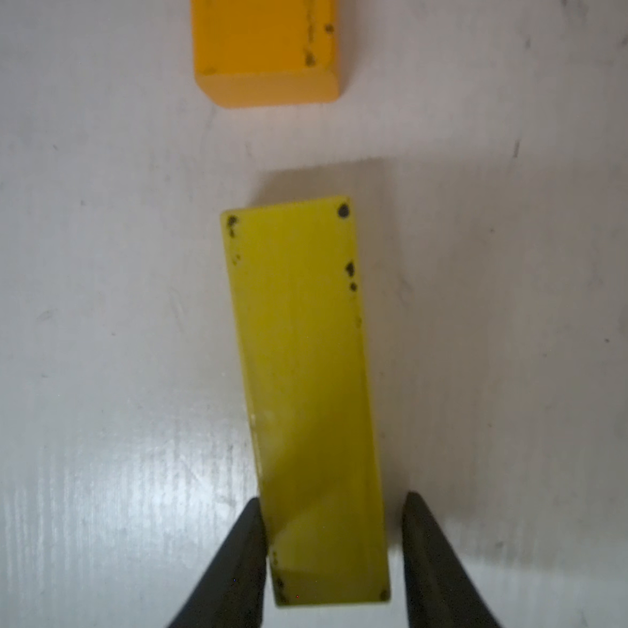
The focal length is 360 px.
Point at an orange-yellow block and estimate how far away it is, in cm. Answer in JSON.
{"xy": [268, 50], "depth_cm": 7.0}
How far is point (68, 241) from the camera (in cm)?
9.2
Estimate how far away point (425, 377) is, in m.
0.094
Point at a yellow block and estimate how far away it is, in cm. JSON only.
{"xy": [303, 362], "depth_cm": 7.5}
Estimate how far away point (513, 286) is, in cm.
8.9
